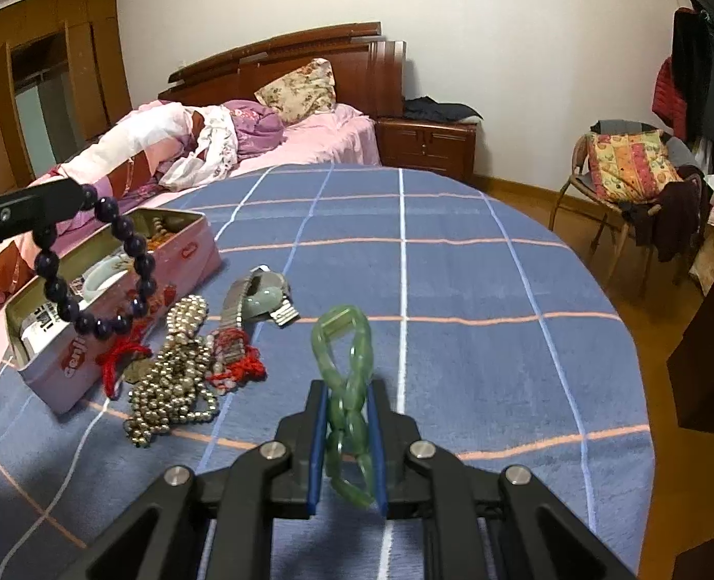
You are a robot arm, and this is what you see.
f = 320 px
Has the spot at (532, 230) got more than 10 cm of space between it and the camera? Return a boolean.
true
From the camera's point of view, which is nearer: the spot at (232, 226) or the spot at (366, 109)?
spot at (232, 226)
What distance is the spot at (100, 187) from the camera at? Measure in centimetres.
69.2
